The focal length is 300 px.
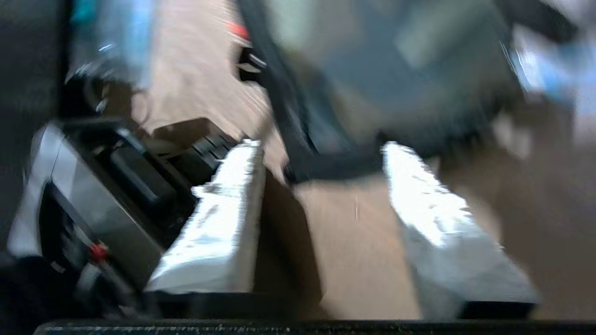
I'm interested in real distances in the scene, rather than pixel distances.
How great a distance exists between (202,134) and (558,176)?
1.840 ft

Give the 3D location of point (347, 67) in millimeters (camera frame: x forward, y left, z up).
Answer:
(247, -40, 84)

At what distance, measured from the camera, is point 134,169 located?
1.157ft

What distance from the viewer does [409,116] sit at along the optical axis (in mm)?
227

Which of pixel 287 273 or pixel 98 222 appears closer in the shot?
pixel 98 222

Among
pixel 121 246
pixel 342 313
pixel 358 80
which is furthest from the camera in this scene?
pixel 342 313

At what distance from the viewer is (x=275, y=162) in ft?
1.724

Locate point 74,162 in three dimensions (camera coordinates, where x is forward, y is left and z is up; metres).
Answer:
(0.342, 0.259, 0.009)

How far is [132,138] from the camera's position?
398 mm

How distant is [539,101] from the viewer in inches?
12.56

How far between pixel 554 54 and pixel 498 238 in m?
0.219

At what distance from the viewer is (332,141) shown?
0.872 ft

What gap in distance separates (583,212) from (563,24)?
0.201 m

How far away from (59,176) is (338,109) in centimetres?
34.7

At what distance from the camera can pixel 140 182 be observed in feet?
1.126

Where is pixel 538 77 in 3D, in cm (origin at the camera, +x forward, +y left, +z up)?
(31.1, -25.2, 9.7)

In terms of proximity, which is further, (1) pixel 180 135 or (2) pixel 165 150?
(1) pixel 180 135

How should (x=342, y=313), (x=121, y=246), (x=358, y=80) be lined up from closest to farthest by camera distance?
(x=358, y=80) → (x=121, y=246) → (x=342, y=313)

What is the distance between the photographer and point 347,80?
247 millimetres

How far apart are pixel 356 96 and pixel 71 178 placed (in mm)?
342

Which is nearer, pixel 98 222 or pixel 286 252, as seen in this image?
pixel 98 222

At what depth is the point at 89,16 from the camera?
1.894ft

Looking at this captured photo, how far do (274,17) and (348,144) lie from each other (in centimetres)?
13.2
